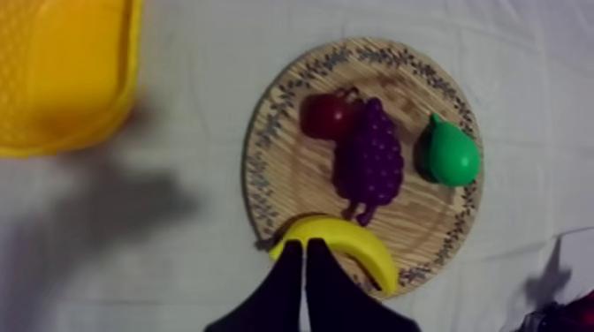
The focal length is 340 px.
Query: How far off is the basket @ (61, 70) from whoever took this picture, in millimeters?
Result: 314 mm
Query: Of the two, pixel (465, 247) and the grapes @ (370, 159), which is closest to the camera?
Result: the grapes @ (370, 159)
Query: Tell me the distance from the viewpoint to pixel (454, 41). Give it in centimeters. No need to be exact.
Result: 44 cm
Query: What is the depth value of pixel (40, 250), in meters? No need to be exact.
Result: 0.31 m
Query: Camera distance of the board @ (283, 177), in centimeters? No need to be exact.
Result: 37 cm
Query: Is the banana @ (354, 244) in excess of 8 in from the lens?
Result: yes
